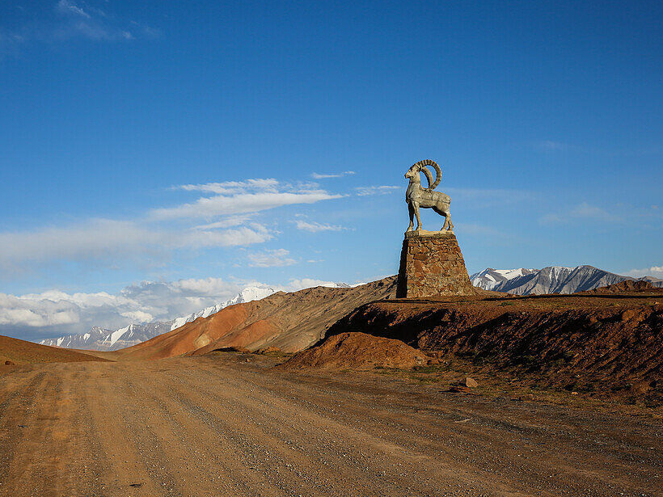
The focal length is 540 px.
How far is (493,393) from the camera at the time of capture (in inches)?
545

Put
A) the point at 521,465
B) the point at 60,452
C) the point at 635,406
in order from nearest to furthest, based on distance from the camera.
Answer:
the point at 521,465 → the point at 60,452 → the point at 635,406

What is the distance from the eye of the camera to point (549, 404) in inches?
471

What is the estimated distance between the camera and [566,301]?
22.2 meters

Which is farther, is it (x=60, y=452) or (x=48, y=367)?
(x=48, y=367)

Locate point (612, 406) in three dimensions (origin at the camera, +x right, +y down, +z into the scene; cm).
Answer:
(595, 334, 1136)

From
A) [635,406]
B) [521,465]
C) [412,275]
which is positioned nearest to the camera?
[521,465]

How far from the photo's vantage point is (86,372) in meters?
22.5

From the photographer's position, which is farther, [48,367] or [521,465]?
[48,367]

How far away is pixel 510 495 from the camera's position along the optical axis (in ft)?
20.9

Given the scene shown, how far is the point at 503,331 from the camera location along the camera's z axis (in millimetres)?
19425

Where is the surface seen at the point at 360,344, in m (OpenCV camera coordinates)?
(1.20, 4.00, 22.33)

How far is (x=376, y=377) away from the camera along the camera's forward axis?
717 inches

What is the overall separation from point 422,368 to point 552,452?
11390 mm

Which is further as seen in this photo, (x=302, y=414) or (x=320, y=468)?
(x=302, y=414)

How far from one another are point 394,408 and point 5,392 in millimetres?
12038

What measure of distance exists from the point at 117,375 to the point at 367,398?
1199cm

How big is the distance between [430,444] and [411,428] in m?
1.22

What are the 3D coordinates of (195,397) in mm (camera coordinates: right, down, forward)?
(-3749, 4110, 14854)

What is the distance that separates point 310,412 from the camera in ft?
39.8

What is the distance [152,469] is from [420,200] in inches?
1040

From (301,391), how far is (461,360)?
22.1ft

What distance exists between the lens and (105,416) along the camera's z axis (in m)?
12.2
